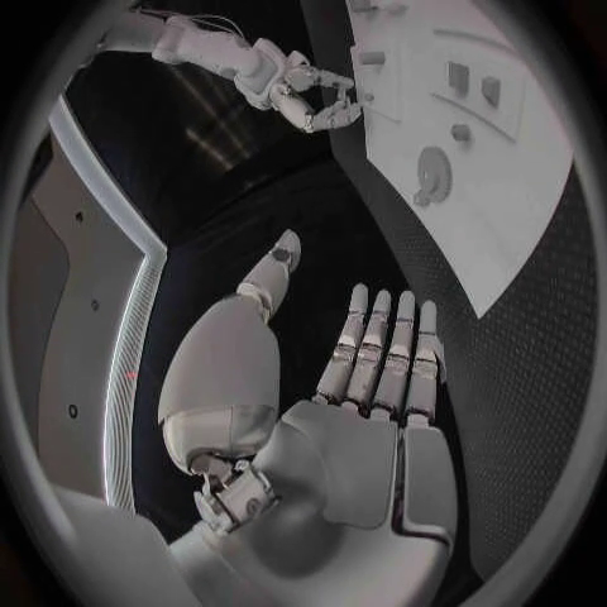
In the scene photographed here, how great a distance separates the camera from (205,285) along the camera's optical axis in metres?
1.116

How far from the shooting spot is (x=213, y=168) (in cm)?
106.9

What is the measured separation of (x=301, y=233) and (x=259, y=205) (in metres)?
0.513

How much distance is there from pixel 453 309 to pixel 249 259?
3.511 ft

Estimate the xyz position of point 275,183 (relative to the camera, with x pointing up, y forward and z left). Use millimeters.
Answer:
(830, 1330, 270)

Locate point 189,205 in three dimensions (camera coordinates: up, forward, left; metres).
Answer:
(0.719, 1.247, 1.071)

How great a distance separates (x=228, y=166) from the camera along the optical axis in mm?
1097

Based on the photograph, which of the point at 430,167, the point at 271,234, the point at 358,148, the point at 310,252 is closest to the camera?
the point at 430,167

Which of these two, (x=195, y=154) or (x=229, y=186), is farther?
(x=229, y=186)

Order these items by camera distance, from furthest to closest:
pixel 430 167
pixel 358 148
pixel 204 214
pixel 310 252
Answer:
pixel 204 214
pixel 310 252
pixel 358 148
pixel 430 167

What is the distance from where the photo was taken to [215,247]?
1.245 meters

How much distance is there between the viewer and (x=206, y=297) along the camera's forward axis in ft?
3.499

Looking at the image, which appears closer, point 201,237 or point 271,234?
point 271,234

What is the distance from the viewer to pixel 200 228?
1.452m

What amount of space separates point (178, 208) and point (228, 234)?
2.002 ft

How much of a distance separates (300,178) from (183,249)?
1.243 m

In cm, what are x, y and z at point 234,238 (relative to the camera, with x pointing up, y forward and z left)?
(40.2, 120.9, 54.9)

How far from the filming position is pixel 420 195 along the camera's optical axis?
20.7 cm

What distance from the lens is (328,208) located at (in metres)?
1.049

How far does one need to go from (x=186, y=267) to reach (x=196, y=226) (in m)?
0.405

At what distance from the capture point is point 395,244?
0.419 metres

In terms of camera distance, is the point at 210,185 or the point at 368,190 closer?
the point at 368,190

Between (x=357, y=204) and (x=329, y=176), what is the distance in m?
0.359
